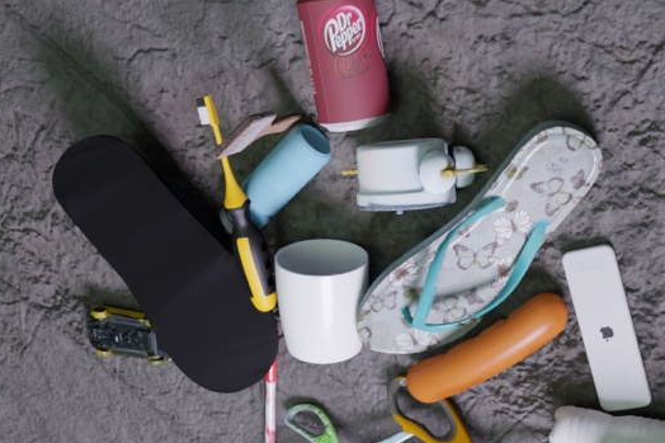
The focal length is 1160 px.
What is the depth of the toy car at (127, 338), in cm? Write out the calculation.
Edges: (90, 345), (167, 356)
Real span parallel to the image plane ~ 7.6 cm
Span in pixels = sqrt((167 - 90)**2 + (356 - 345)**2) = 78 px
Distance from the camera = focal length * real span / span in pixels = 1160 * 7.6 / 78 = 113.0 cm
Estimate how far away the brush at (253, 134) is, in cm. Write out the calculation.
Edges: (215, 156), (301, 114)
Real span parallel to the image plane ~ 7.8 cm
Span in pixels = sqrt((301 - 215)**2 + (156 - 114)**2) = 96 px
Distance from the camera = focal length * real span / span in pixels = 1160 * 7.8 / 96 = 94.2 cm
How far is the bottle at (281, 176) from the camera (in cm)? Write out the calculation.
Edges: (323, 133), (249, 214)
Real span parallel to the image plane ~ 9.7 cm
Span in pixels = sqrt((323 - 249)**2 + (214 - 133)**2) = 110 px
Distance from the camera = focal length * real span / span in pixels = 1160 * 9.7 / 110 = 102.3 cm
